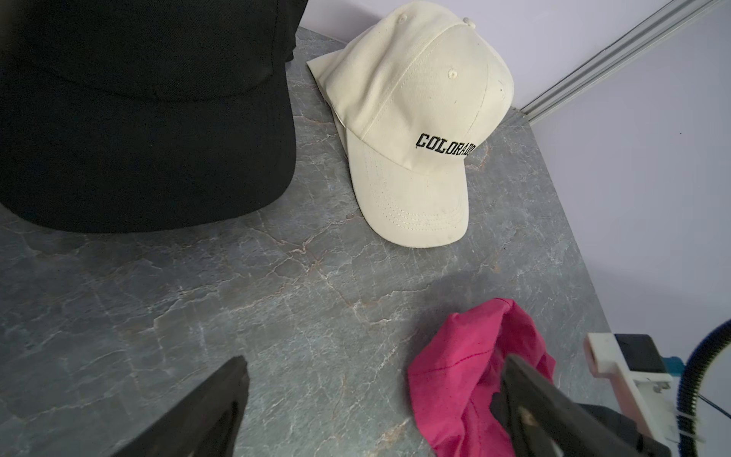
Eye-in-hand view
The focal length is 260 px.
**Question:** From the wrist camera view, how far is the brim located at <110, 162> from the fingertips?
(A) 177mm
(B) 324mm
**Answer:** A

**Question:** Could you estimate how far the black cap located at <148, 126> is from the fingertips of the gripper?
(A) 53mm
(B) 99mm
(C) 29mm
(D) 185mm
**Answer:** D

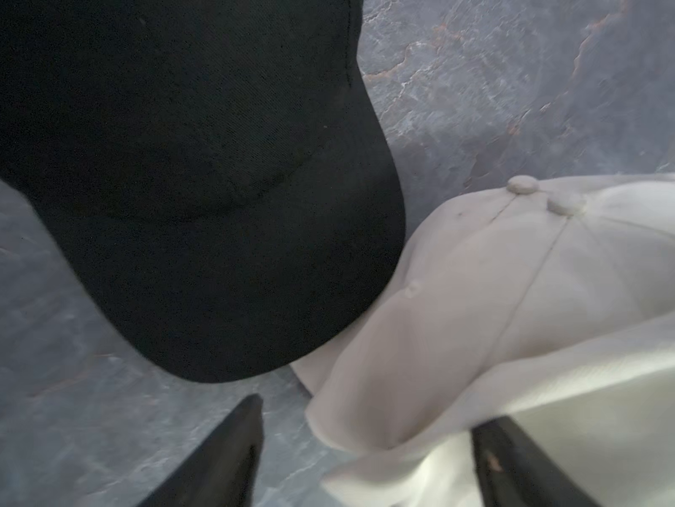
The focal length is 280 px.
**Question:** From the wrist camera view, how far is the black cap located at <181, 131> from the fingertips?
(A) 114mm
(B) 246mm
(C) 53mm
**Answer:** A

**Question:** Could you estimate how far the brim located at <226, 294> is from the fingertips of the gripper?
(A) 87mm
(B) 34mm
(C) 54mm
(D) 21mm
**Answer:** A

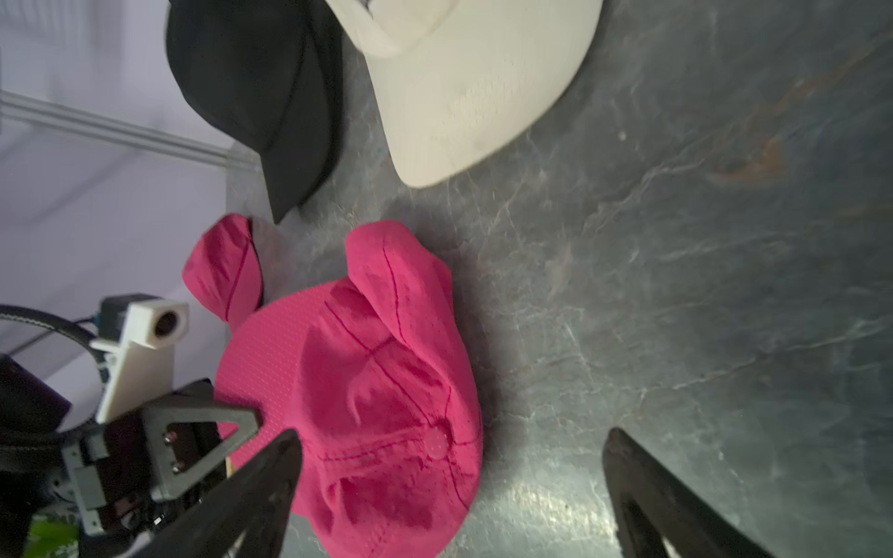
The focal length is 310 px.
**Question:** From the wrist camera view, how far is the black cap located at <256, 82> from the fingertips?
(A) 1224mm
(B) 646mm
(C) 341mm
(D) 2317mm
**Answer:** C

**Question:** Could you estimate how far the brim located at <479, 80> is from the fingertips of the gripper?
(A) 245mm
(B) 160mm
**Answer:** B

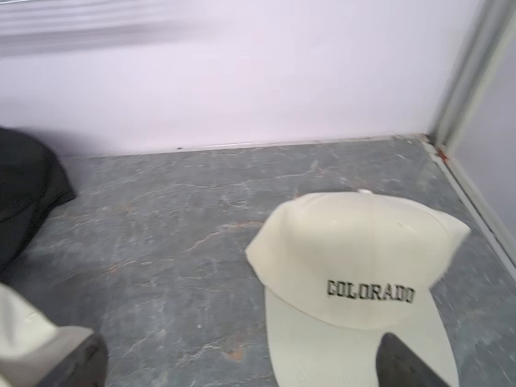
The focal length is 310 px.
**Question:** From the wrist camera view, how far is the brim located at <323, 357> from the fingertips?
(A) 1723mm
(B) 248mm
(C) 903mm
(D) 473mm
**Answer:** B

